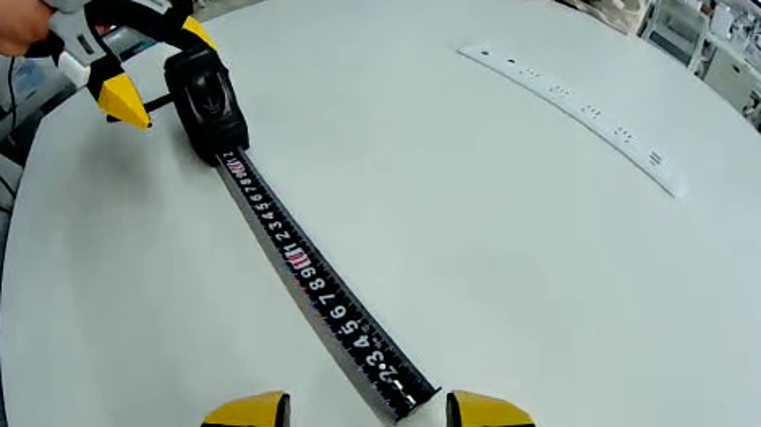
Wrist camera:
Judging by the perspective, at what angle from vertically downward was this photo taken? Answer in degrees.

39°

